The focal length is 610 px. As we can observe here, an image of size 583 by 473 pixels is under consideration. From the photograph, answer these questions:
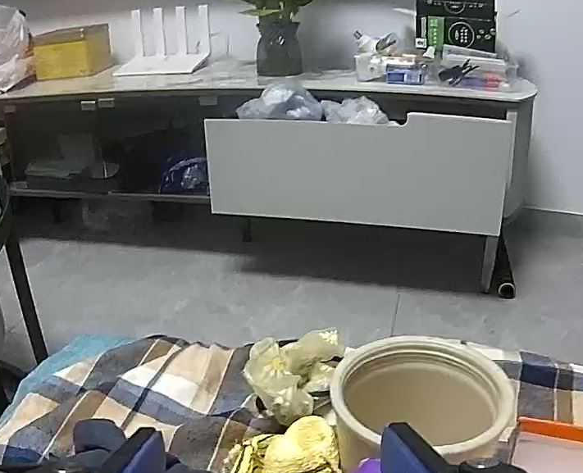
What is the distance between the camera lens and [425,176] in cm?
116.6

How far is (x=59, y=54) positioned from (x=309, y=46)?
2.239 feet

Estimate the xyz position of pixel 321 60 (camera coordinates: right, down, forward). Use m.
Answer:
(0.081, -0.476, 1.602)

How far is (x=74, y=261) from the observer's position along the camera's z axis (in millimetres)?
1544

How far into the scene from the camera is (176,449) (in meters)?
0.377

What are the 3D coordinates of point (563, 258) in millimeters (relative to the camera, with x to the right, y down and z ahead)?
(715, 47, 1495)

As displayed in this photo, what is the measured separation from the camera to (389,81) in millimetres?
1255

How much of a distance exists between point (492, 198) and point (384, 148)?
232 mm

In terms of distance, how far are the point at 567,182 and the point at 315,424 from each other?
1496 millimetres

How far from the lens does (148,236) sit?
166.6 cm

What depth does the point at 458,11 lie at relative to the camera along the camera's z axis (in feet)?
4.479

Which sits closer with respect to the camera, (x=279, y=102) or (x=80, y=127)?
(x=279, y=102)

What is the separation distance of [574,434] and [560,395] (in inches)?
3.84

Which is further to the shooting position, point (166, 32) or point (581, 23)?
point (166, 32)

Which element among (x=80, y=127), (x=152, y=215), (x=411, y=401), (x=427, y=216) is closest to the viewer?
(x=411, y=401)

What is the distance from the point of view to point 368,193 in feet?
3.966

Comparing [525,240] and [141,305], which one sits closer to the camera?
[141,305]

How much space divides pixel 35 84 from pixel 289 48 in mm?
713

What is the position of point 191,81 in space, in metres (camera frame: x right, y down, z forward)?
(-0.230, -0.363, 1.382)

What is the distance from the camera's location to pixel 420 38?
143.7 cm

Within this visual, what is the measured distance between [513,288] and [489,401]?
1103 mm

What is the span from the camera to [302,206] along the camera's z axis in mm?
1259

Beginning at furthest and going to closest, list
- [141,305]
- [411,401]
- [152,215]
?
1. [152,215]
2. [141,305]
3. [411,401]
